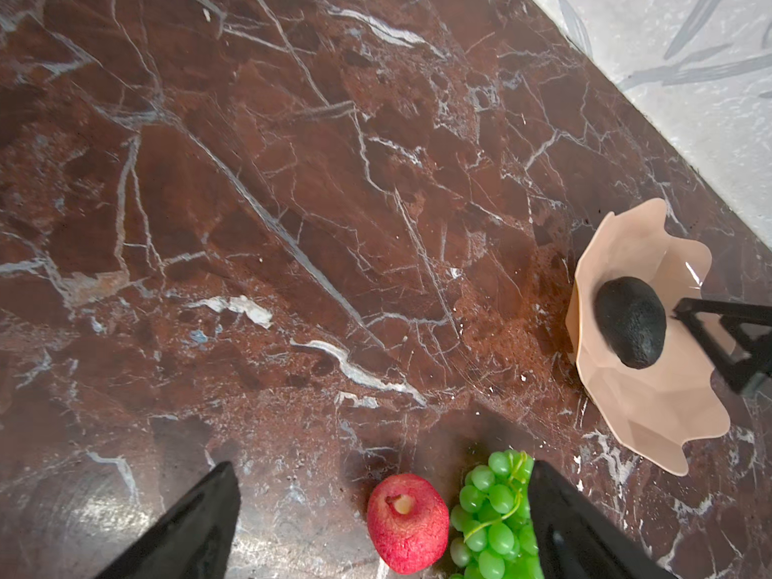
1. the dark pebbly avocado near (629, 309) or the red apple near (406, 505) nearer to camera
The nearer one is the red apple.
